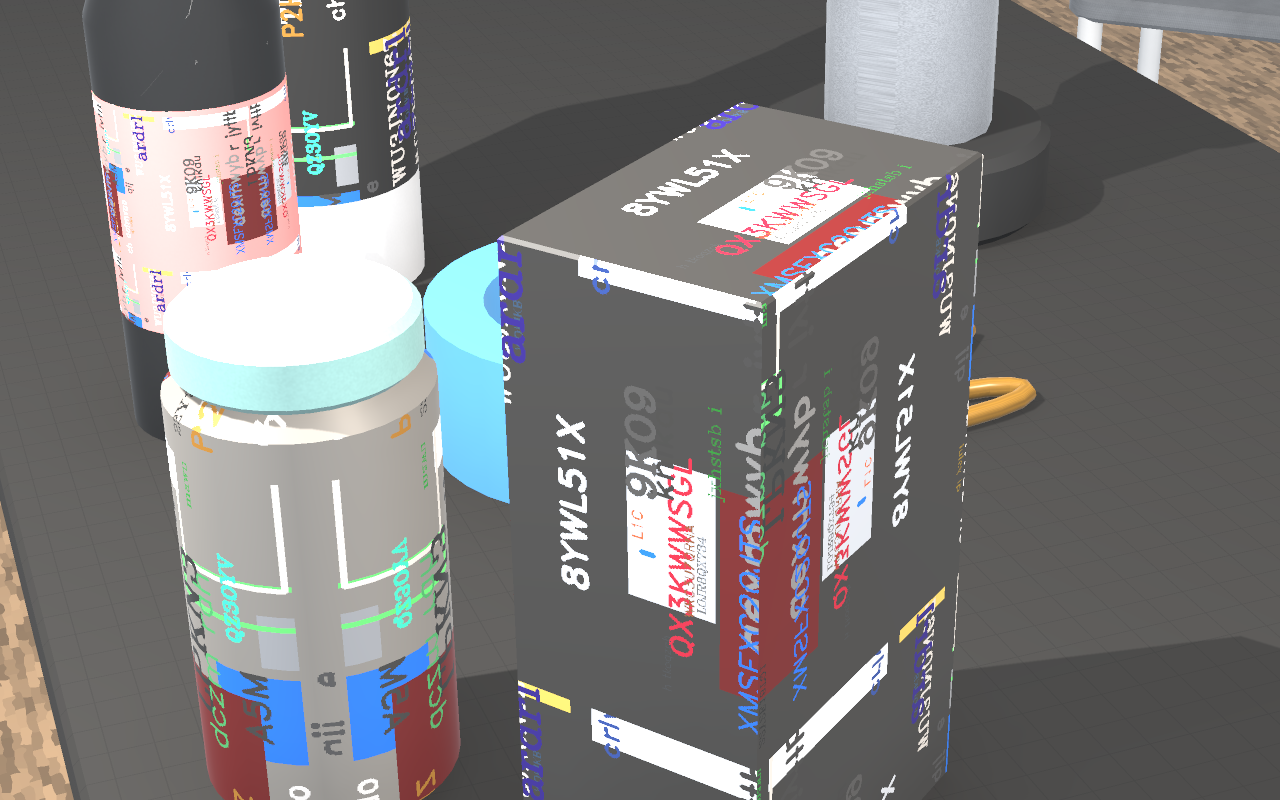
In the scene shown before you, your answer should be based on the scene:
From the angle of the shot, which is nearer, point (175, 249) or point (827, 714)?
point (827, 714)

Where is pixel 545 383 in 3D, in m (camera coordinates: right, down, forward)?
(-0.019, -0.003, 0.465)

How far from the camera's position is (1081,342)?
79.1 centimetres

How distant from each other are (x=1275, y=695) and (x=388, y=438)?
25.4cm

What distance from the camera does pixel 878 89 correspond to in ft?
2.81

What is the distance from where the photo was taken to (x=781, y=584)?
462 millimetres

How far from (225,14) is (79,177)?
295mm

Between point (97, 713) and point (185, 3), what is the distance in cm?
21.2

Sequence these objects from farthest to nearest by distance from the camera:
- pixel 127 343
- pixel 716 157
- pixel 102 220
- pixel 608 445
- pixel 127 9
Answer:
pixel 102 220 → pixel 127 343 → pixel 127 9 → pixel 716 157 → pixel 608 445

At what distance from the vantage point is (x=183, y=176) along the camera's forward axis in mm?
689

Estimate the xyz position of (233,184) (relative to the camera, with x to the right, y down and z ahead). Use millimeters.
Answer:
(-125, -66, 694)

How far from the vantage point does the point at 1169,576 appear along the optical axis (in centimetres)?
65.3

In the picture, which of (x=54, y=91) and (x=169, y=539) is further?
(x=54, y=91)

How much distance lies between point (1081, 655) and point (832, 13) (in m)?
0.33

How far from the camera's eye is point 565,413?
1.525 feet

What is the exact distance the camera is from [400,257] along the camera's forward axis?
0.83 m

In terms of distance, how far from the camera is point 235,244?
703 mm
